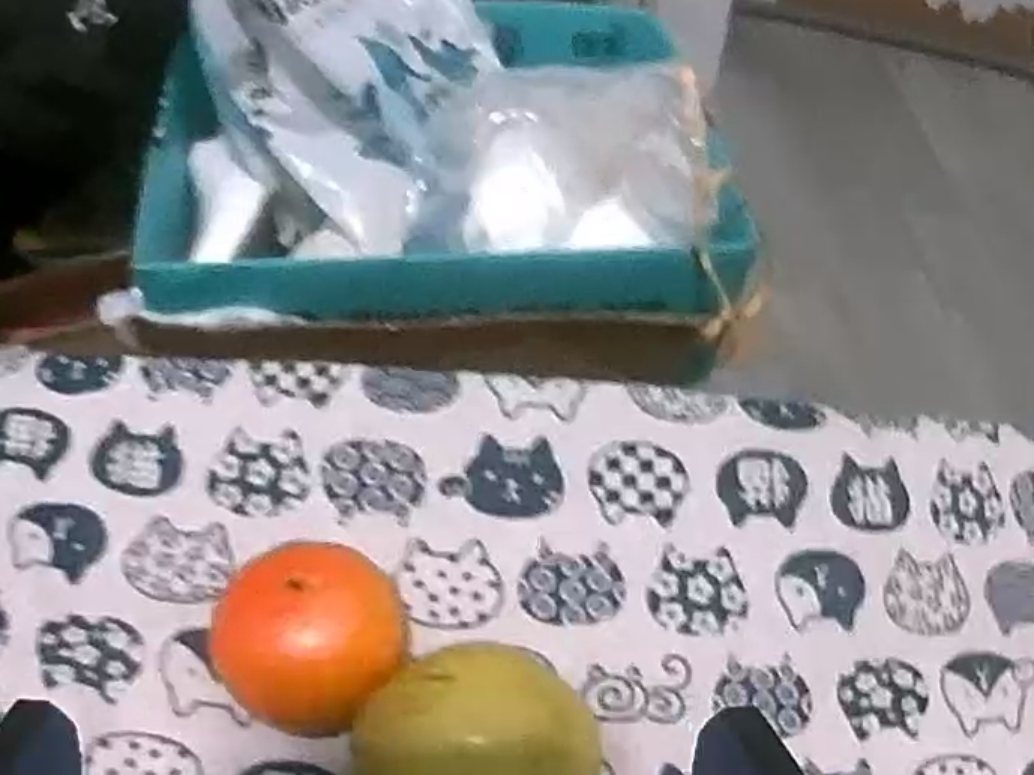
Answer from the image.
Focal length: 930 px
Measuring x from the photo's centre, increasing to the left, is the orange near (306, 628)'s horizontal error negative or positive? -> Positive.
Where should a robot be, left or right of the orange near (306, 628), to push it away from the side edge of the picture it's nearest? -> Left.
